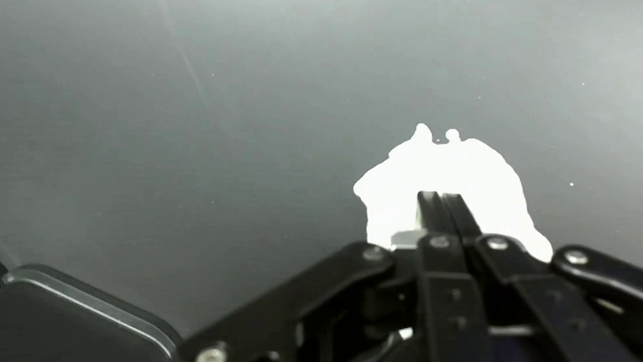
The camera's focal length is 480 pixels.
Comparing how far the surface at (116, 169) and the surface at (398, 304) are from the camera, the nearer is the surface at (398, 304).
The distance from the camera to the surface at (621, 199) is 40 centimetres.
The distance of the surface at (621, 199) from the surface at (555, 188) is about 5 centimetres.
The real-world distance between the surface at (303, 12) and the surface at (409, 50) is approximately 11 centimetres.
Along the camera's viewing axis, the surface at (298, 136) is 48 centimetres out.
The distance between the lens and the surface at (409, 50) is 44 centimetres.
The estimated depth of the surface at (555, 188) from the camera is 41 centimetres.
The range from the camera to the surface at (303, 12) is 47 centimetres.
